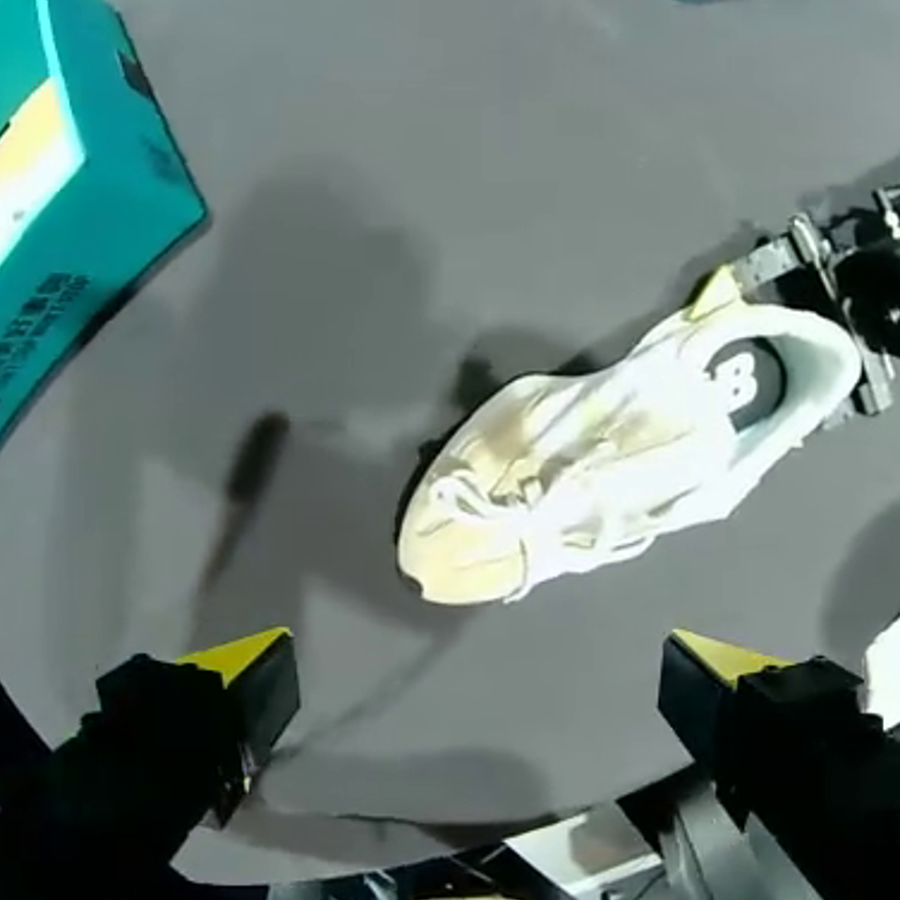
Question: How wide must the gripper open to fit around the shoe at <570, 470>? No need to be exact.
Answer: Around 9 cm

